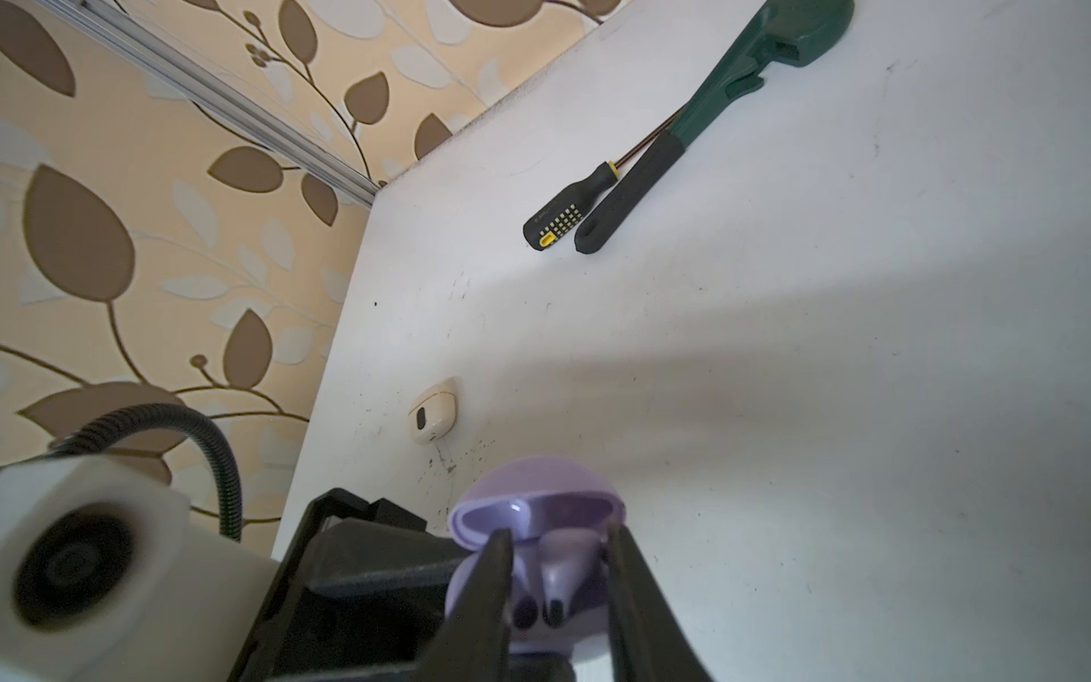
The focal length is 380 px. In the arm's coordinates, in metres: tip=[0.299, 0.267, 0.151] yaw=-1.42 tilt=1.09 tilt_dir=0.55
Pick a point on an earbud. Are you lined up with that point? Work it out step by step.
Earbud: at (564, 569)
Going straight down, the gripper lands at: (562, 548)
Error right in the image ≈ 0.000 m
Error up in the image ≈ -0.004 m
Image right, in the arm's axes = (cos(yaw), sin(yaw)) = (cos(-1.42), sin(-1.42)) = (0.150, -0.989)
Image up, in the arm's axes = (-sin(yaw), cos(yaw)) = (0.989, 0.150)
Move = error right · image right + error up · image up = 0.000 · (0.150, -0.989) + (-0.004) · (0.989, 0.150) = (-0.004, -0.001) m
Target = tip + move = (0.299, 0.267) + (-0.004, -0.001) = (0.295, 0.266) m
Length of the move = √((-0.004)² + (-0.001)²) = 0.004 m
Lined up (within 0.02 m)? 0.004 < 0.02, so yes
